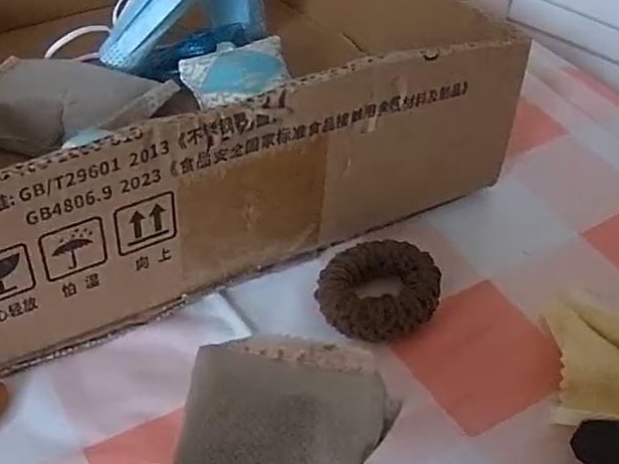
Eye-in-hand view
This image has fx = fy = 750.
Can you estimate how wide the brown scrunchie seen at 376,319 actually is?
About 4.6 centimetres across.

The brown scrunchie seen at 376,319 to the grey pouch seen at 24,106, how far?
About 16.6 centimetres apart.

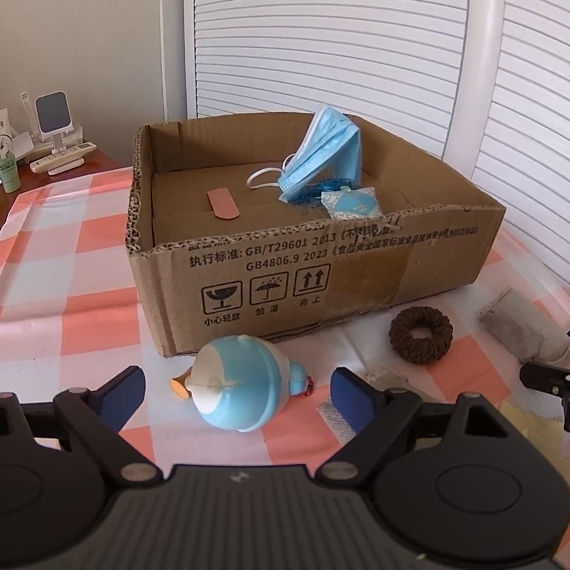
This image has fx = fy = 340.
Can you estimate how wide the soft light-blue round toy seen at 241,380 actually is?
About 4.6 centimetres across.

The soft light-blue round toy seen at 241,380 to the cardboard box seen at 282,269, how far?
About 6.0 centimetres apart.

